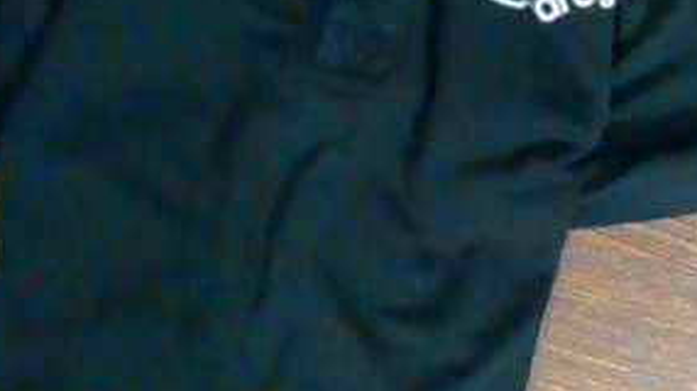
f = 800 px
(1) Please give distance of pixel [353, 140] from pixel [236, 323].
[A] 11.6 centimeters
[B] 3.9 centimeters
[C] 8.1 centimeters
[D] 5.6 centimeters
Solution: [C]
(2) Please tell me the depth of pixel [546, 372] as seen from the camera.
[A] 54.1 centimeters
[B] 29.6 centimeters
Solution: [B]
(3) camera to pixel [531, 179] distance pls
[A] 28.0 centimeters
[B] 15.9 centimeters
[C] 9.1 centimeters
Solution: [A]
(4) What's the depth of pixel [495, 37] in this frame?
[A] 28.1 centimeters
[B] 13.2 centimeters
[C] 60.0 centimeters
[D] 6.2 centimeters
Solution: [A]
